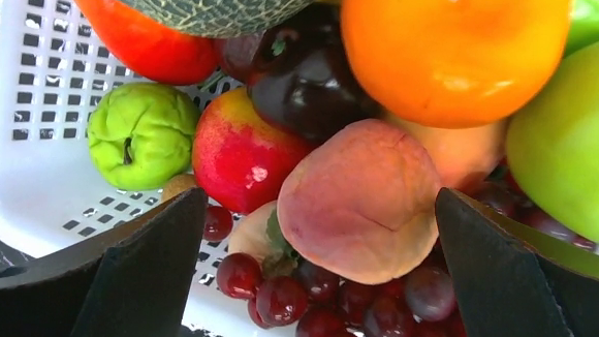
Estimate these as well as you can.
[INFO] the basket at (x=53, y=69) to the dark red fruit at (x=239, y=271) dist: 15.6 cm
[INFO] width of the dark red fruit at (x=239, y=271) in scene: 2.0 cm
[INFO] nearer item, the dark red fruit at (x=239, y=271) vs the basket at (x=53, y=69): the dark red fruit
